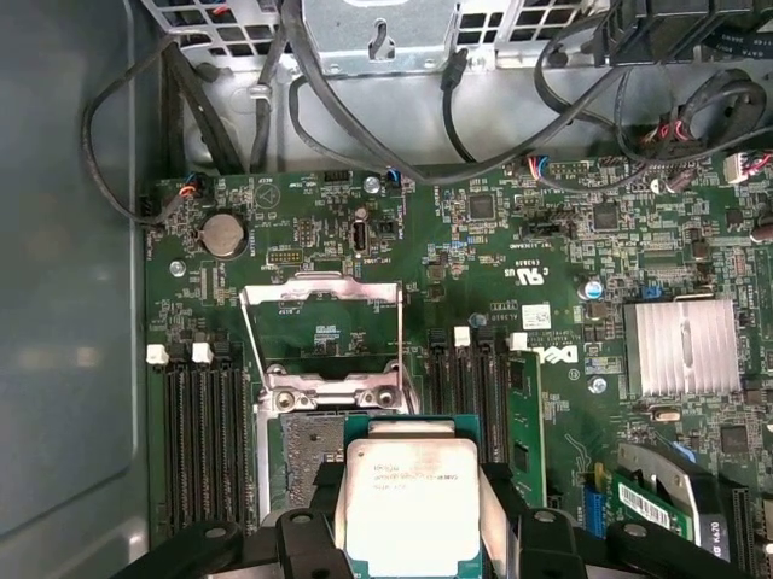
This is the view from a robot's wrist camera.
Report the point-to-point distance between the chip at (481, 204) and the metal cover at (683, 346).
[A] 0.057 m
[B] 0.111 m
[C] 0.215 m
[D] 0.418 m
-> B
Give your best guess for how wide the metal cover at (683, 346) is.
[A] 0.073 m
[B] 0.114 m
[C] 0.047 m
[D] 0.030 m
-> C
